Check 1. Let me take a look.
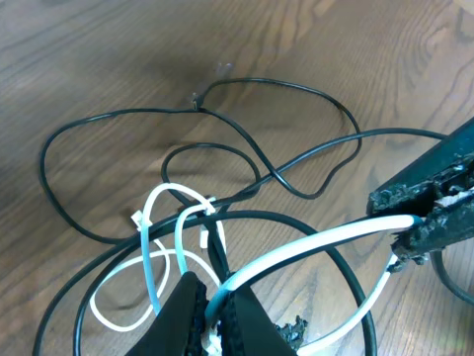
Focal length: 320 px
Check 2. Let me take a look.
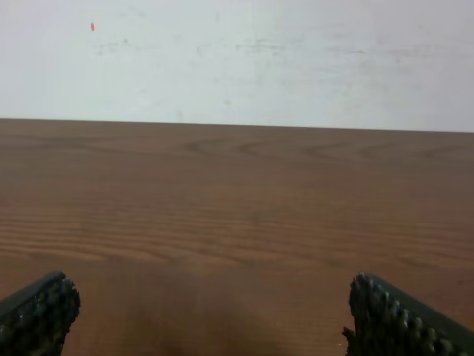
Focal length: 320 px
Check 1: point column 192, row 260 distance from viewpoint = 30.5cm
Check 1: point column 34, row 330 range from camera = 24.5cm
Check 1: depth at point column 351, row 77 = 47.2cm
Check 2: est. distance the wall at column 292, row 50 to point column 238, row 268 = 39.9cm
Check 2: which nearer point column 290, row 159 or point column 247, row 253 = point column 247, row 253
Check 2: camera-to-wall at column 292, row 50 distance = 55.4cm
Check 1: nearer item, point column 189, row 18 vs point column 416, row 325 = point column 416, row 325
